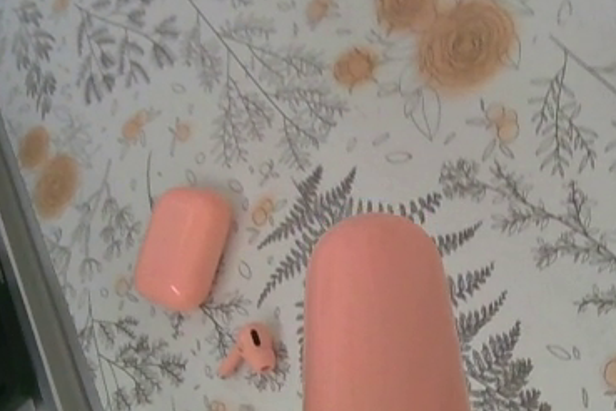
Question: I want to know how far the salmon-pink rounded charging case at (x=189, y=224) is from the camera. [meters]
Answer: around 0.312 m

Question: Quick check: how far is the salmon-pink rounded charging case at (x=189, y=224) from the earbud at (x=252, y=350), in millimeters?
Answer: around 70 mm

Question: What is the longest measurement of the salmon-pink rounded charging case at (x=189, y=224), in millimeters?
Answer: around 58 mm

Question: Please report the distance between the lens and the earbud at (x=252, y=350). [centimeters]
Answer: around 28.8 cm

